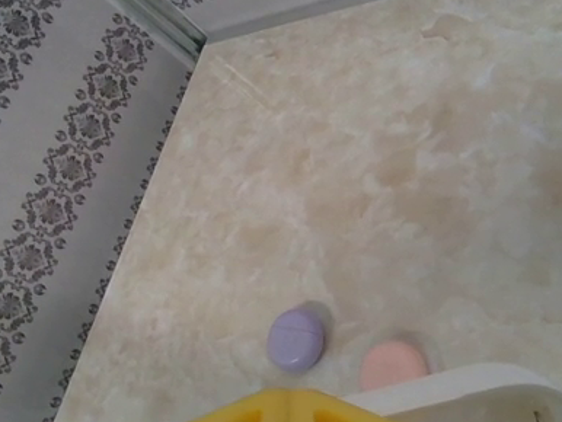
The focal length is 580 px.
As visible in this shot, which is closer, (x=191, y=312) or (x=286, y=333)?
(x=286, y=333)

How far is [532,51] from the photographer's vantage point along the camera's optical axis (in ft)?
1.455

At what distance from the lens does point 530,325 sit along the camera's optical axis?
14.13 inches

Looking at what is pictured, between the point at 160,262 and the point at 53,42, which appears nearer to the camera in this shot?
the point at 160,262

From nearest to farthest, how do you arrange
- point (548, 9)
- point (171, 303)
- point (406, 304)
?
point (406, 304), point (548, 9), point (171, 303)

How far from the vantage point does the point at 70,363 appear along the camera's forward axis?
720mm

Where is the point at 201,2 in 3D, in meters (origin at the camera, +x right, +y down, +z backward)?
(-0.105, -0.276, -0.753)

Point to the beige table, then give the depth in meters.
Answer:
[549,140], 0.404 meters

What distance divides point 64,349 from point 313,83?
44.6 centimetres

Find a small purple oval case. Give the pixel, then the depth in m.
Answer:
(294,339), 0.450 m

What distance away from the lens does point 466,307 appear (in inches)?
15.39

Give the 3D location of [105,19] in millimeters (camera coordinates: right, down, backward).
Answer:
(-229, -250, -744)

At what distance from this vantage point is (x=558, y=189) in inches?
15.11

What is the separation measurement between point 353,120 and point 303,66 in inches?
4.66

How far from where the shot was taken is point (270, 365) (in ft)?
1.560

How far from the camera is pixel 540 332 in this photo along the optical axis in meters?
0.354

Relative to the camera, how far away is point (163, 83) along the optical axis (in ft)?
2.672

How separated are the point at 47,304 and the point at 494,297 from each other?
1.746ft
